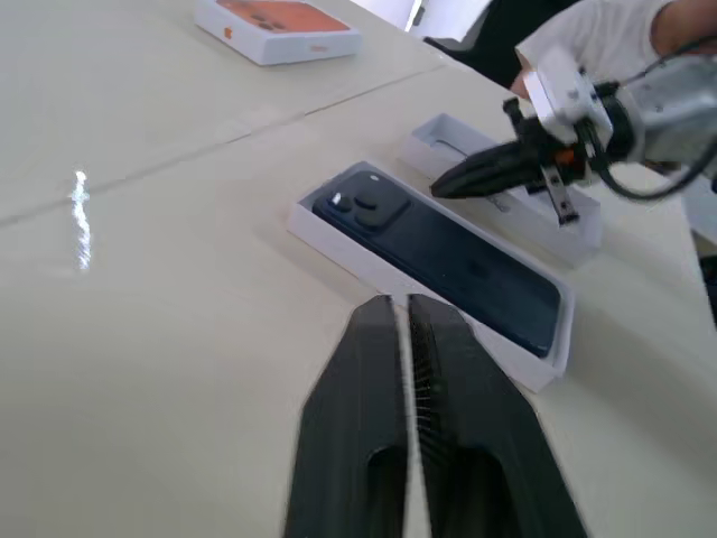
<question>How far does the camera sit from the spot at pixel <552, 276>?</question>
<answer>33.3 centimeters</answer>
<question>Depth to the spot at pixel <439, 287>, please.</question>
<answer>24.1 centimeters</answer>
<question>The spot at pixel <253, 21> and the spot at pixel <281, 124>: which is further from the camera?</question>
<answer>The spot at pixel <253, 21></answer>
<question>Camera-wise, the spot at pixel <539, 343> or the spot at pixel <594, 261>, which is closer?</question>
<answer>The spot at pixel <539, 343></answer>
